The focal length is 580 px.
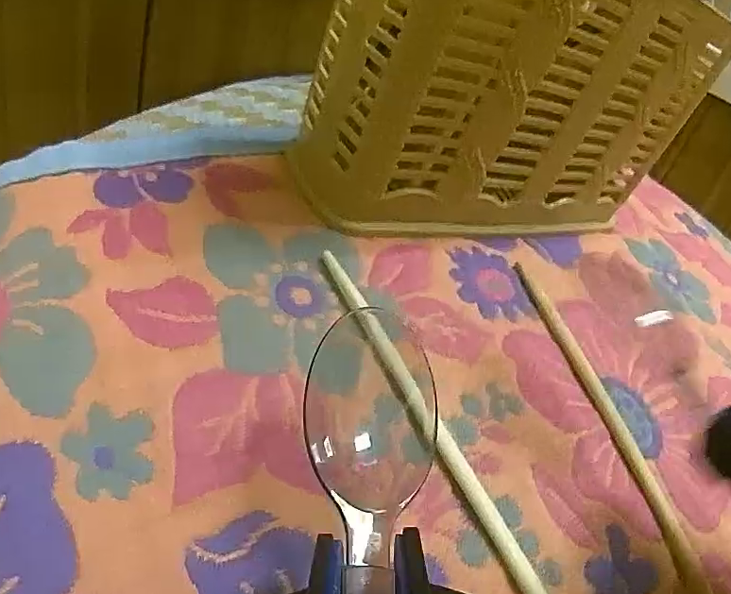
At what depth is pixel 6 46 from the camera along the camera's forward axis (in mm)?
268

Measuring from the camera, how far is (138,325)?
17.1cm

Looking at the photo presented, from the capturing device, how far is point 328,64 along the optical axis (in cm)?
22.4

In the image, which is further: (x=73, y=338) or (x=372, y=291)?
(x=372, y=291)

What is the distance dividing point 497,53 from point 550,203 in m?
0.101

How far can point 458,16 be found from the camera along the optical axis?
175 millimetres

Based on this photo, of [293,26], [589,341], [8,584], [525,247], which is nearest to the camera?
[8,584]

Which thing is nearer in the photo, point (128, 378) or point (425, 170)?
point (128, 378)

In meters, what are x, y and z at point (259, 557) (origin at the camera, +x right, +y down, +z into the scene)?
(-0.027, 0.064, 0.131)

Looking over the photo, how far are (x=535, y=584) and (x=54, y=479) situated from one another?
134mm

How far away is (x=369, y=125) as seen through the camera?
0.675 feet

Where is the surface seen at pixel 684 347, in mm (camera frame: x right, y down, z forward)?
(160, 20, 260)

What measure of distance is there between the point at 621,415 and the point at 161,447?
0.555ft

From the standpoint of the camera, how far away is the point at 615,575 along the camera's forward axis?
156mm

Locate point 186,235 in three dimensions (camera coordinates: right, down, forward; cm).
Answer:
(-6.5, -2.4, 20.6)

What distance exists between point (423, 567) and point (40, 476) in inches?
3.95

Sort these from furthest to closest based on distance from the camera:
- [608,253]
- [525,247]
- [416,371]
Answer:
[608,253] → [525,247] → [416,371]

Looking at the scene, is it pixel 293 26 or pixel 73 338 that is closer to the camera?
pixel 73 338

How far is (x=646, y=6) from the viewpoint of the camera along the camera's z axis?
0.187 meters

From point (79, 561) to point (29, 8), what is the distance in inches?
11.72

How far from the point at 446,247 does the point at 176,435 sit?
143mm

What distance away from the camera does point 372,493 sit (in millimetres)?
126

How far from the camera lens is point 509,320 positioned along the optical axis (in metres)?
0.226
